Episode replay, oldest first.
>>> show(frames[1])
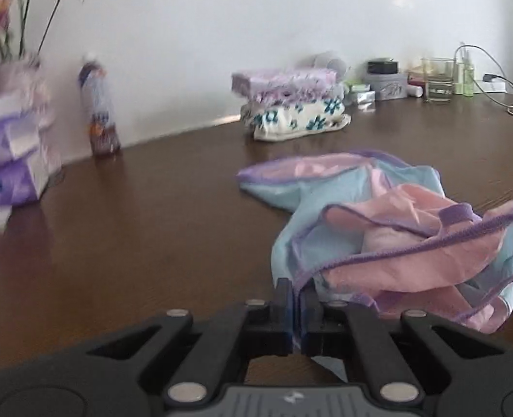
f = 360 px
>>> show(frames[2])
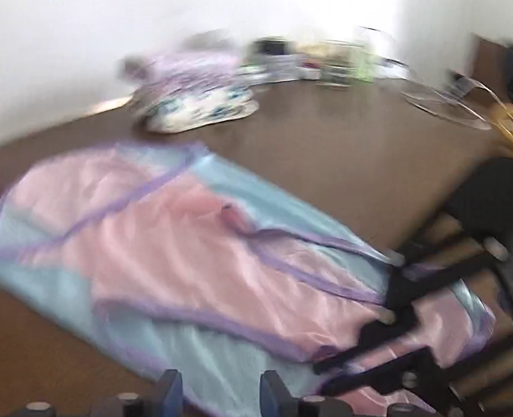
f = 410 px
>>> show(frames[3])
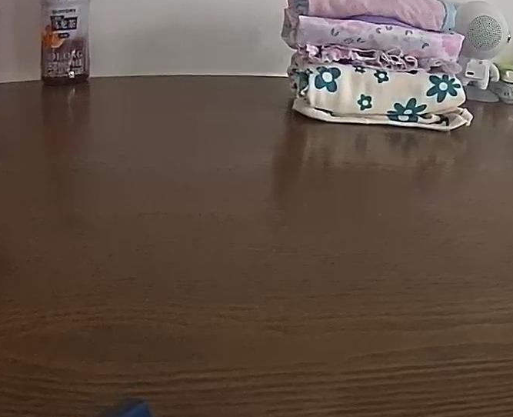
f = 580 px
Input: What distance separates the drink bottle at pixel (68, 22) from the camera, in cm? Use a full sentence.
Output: The drink bottle at pixel (68, 22) sits 65.5 centimetres from the camera.
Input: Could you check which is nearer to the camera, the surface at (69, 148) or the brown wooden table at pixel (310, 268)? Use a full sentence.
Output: Between the surface at (69, 148) and the brown wooden table at pixel (310, 268), the one more in the foreground is the brown wooden table at pixel (310, 268).
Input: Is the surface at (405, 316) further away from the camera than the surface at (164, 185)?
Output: No.
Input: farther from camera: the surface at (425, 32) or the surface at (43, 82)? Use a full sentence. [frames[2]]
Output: As for the surface at (425, 32) and the surface at (43, 82), the farther away is the surface at (425, 32).
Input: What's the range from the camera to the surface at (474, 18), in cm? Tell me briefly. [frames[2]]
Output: The depth at the surface at (474, 18) is 148.5 centimetres.
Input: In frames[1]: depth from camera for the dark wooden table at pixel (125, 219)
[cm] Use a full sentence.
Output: From the lens, the dark wooden table at pixel (125, 219) is about 40.3 centimetres away.
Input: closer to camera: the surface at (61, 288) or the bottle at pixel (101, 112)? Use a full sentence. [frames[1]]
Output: In the depth comparison of the surface at (61, 288) and the bottle at pixel (101, 112), the closer one is the surface at (61, 288).
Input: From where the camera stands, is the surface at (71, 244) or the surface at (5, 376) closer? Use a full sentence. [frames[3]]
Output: Comparing the surface at (71, 244) and the surface at (5, 376), the smaller distance from the camera belongs to the surface at (5, 376).
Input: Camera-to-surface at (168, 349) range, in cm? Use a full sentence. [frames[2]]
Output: The estimated depth of the surface at (168, 349) from the camera is 25.4 centimetres.
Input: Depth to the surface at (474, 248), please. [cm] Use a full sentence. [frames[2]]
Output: The camera is separated from the surface at (474, 248) by 17.9 centimetres.
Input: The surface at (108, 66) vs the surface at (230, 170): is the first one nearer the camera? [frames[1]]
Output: No.
